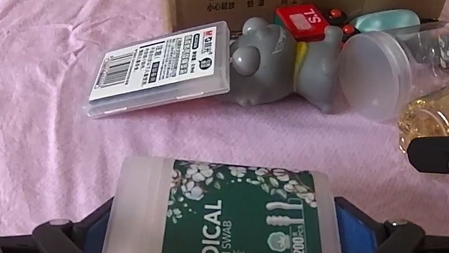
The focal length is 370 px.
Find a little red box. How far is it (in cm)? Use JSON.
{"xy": [303, 22], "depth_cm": 23.9}
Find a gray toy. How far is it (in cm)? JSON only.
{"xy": [271, 66], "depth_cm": 19.7}
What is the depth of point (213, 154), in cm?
19.6
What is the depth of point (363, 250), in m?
0.11
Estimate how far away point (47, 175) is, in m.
0.18
